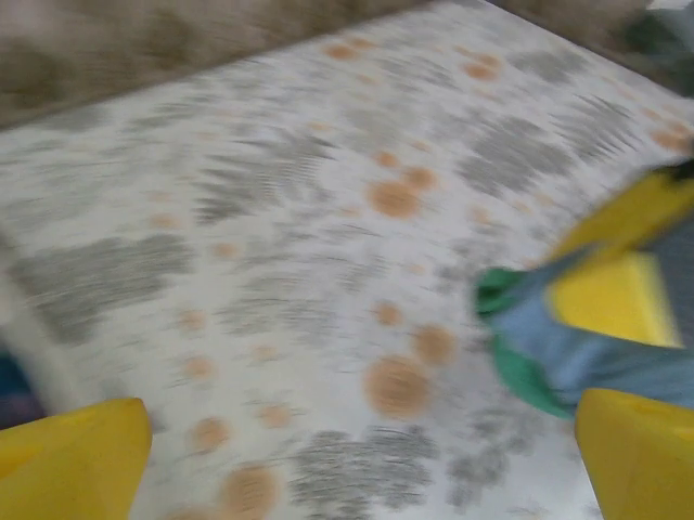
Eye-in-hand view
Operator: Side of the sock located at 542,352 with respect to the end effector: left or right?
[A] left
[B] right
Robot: B
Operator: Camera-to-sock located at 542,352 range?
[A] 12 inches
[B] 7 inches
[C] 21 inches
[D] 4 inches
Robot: B
